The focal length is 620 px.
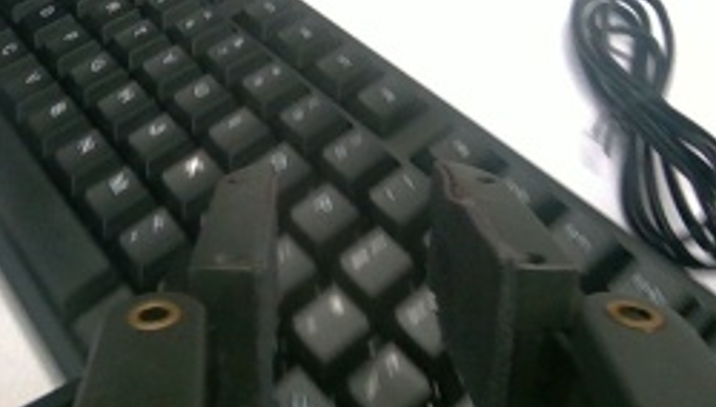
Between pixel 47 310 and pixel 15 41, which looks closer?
pixel 47 310

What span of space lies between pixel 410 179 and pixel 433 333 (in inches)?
1.70

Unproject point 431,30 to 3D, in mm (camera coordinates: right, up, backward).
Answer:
(27, 66, -237)

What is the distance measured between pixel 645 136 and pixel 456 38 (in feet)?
0.247

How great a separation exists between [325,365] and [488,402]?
60mm

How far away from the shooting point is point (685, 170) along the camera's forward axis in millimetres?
180

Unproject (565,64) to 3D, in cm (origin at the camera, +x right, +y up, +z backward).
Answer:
(7.4, 5.0, -22.9)

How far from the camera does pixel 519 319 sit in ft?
0.254

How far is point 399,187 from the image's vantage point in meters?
0.164

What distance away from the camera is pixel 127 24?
0.206 meters

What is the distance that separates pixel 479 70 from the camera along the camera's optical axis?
225mm

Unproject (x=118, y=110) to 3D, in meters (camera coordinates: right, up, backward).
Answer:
(-0.072, 0.028, -0.180)

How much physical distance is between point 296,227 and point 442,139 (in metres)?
0.050

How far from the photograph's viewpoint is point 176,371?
62mm

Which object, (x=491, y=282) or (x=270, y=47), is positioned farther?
(x=270, y=47)

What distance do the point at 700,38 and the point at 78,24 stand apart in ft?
0.746

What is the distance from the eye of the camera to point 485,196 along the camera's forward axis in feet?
0.306

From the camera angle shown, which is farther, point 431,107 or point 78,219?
point 431,107

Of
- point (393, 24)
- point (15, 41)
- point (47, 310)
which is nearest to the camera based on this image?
point (47, 310)

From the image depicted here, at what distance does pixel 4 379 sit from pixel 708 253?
0.602 ft

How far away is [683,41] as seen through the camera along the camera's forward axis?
9.42 inches

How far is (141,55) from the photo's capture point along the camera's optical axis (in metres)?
0.197

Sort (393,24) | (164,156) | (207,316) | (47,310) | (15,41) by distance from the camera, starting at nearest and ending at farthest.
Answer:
(207,316) → (47,310) → (164,156) → (15,41) → (393,24)
